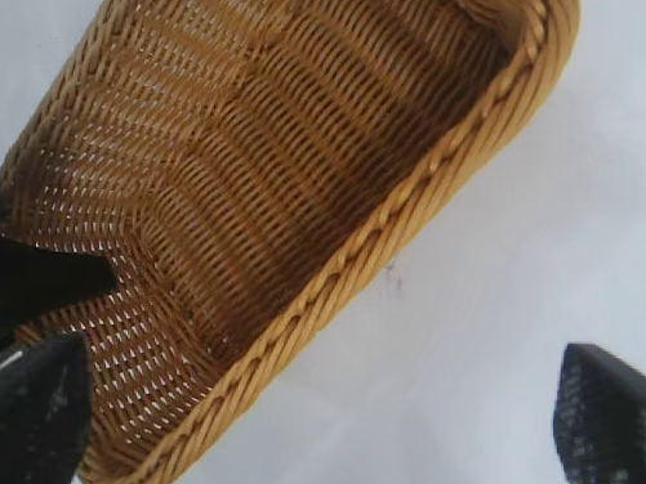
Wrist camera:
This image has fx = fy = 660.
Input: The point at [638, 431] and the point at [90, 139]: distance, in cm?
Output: 30.4
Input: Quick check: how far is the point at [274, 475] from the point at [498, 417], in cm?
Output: 12.5
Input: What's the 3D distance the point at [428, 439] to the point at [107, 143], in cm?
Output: 21.7
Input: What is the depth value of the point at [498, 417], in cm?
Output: 28.1
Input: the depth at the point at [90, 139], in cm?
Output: 33.9
